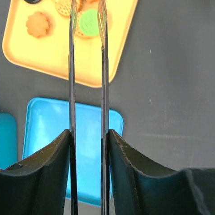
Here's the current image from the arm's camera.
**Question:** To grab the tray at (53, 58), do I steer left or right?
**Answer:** left

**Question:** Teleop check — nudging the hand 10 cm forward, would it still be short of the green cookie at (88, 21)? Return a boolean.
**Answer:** True

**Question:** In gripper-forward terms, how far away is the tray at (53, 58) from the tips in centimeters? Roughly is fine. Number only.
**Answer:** 20

